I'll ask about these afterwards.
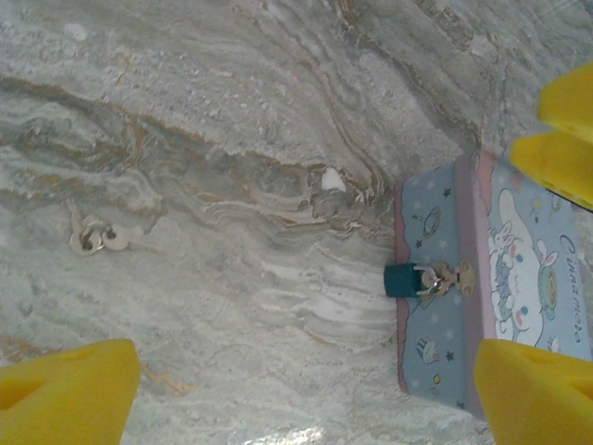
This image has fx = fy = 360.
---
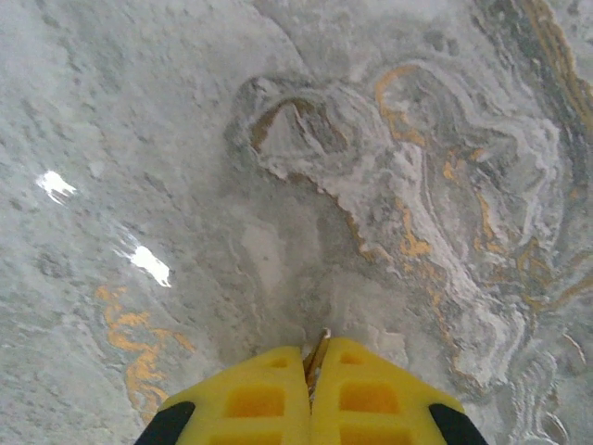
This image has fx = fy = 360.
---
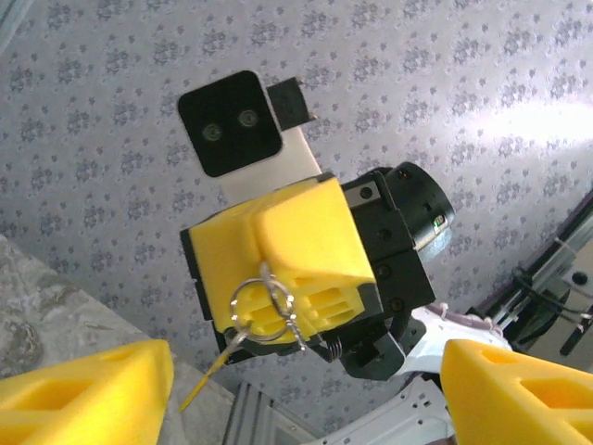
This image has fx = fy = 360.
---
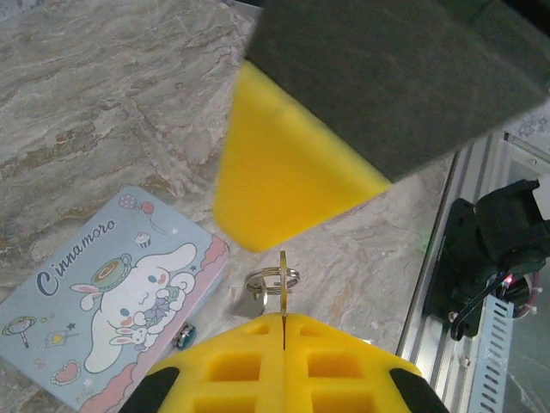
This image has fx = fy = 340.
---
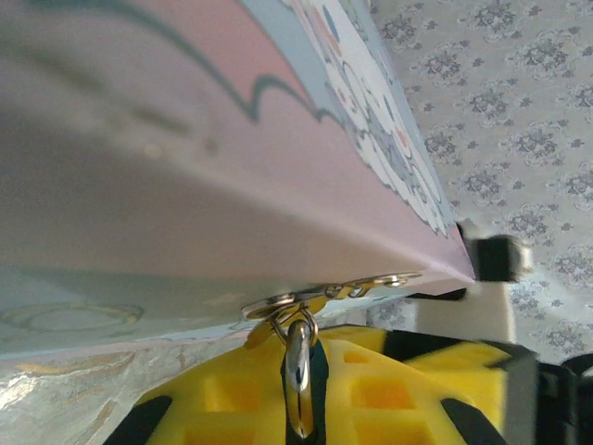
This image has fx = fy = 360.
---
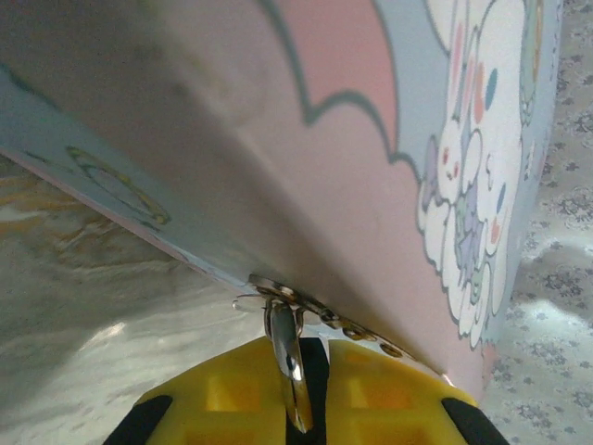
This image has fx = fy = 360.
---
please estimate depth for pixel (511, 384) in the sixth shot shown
607 millimeters
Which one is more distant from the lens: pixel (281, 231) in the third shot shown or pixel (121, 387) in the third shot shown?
pixel (281, 231) in the third shot shown
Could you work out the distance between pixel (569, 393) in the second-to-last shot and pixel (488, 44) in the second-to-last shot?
507 millimeters
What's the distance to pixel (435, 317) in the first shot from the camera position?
247 millimeters
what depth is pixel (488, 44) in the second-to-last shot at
508 millimeters
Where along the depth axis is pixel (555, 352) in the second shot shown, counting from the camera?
101 millimeters
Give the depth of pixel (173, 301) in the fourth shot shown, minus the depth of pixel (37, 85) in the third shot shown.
-344 millimeters
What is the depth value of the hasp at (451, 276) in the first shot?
239 millimeters
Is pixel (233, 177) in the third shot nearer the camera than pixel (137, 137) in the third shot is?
yep
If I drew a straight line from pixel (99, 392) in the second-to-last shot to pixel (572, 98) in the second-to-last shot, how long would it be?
606 millimeters
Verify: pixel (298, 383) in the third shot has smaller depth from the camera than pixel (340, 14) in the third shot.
nope
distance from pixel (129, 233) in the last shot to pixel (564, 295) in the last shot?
637 millimeters
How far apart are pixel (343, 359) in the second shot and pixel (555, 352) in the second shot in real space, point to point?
67 millimeters
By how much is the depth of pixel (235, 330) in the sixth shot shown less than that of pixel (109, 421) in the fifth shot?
21 millimeters
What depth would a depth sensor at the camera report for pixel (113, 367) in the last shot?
97 millimeters
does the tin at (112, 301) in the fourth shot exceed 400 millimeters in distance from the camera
nope
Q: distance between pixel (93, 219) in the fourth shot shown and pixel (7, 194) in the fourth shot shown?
159 millimeters
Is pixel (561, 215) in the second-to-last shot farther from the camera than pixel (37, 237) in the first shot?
yep
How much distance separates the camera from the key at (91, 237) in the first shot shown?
184 millimeters
